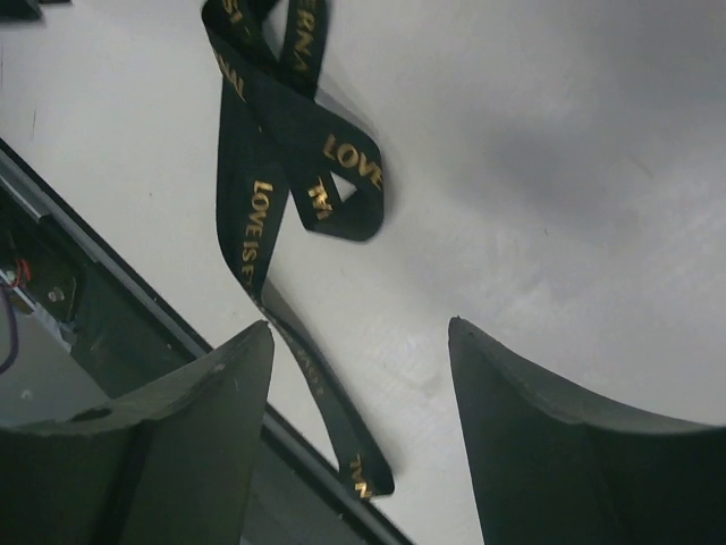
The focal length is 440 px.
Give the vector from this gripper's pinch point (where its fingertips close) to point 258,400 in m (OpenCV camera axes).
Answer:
(-0.028, 0.017, -0.022)

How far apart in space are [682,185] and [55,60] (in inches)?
15.12

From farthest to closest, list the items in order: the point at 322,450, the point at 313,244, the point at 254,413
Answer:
the point at 322,450, the point at 313,244, the point at 254,413

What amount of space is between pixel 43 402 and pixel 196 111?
43.0cm

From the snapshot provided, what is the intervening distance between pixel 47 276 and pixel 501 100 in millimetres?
408

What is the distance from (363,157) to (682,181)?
0.135 metres

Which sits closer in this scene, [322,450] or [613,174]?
[613,174]

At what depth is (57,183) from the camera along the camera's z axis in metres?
0.357

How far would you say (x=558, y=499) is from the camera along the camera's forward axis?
67mm

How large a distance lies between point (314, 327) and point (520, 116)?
0.548ft

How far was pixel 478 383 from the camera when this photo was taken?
0.113 m

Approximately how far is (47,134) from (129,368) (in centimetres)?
20.4

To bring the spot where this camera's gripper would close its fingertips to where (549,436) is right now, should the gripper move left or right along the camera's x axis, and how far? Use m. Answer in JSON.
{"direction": "right", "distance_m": 0.031}

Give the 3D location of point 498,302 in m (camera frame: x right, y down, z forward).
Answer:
(0.068, 0.012, 0.218)

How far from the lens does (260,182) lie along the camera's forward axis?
0.824 feet

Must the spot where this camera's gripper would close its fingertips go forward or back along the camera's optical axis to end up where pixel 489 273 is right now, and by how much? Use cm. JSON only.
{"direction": "forward", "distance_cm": 6.5}

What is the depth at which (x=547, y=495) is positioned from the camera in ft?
0.233

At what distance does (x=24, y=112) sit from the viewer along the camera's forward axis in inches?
13.59

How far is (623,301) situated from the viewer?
0.637ft

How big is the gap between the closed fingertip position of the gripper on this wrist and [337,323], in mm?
121

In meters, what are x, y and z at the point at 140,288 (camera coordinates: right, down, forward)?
(-0.179, 0.008, 0.357)

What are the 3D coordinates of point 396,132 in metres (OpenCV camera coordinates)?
(0.017, -0.070, 0.211)

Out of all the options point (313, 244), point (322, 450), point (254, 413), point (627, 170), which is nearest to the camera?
point (254, 413)

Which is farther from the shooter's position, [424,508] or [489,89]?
[424,508]

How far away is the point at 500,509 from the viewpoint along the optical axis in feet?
0.313

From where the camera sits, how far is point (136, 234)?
13.06 inches
